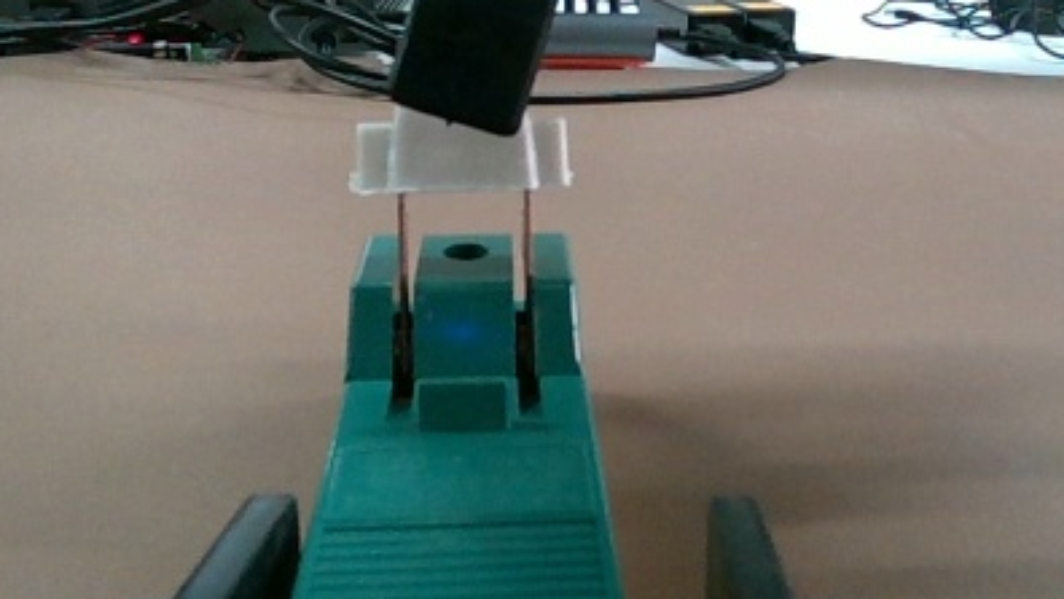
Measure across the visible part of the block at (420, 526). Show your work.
Actual size ≈ 4.2 cm
Edges: (310, 526), (613, 526)
Size in pixels = 613 − 310 = 303 px
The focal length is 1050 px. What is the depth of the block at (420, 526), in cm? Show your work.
Distance = focal length × actual size / size in pixels = 1050 × 4.2 / 303 = 14.6 cm
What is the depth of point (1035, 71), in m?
0.700
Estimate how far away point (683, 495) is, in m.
0.210
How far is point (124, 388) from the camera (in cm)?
24.8
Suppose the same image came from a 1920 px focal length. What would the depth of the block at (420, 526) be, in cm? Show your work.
Distance = focal length × actual size / size in pixels = 1920 × 4.2 / 303 = 26.6 cm
